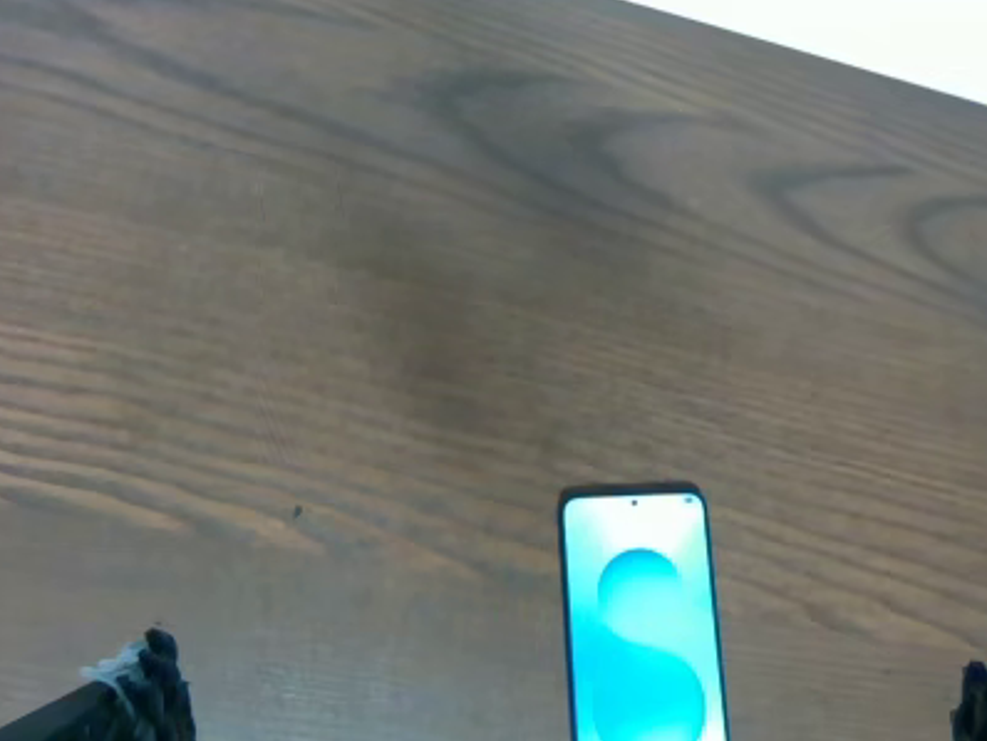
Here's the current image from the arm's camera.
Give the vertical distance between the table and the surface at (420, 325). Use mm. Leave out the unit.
0
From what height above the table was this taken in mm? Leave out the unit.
391
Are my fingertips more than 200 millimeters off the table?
yes
